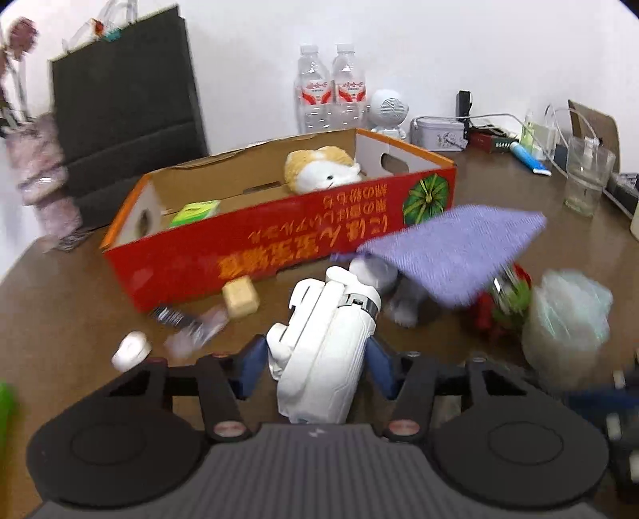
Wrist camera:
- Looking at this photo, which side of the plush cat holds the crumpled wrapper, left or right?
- left
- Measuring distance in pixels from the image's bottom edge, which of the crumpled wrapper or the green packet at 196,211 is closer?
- the crumpled wrapper
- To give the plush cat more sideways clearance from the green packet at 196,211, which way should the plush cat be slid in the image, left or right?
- right
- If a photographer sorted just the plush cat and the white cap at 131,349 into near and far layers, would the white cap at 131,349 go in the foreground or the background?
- the foreground
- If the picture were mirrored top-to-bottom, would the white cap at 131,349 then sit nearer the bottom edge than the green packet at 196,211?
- no
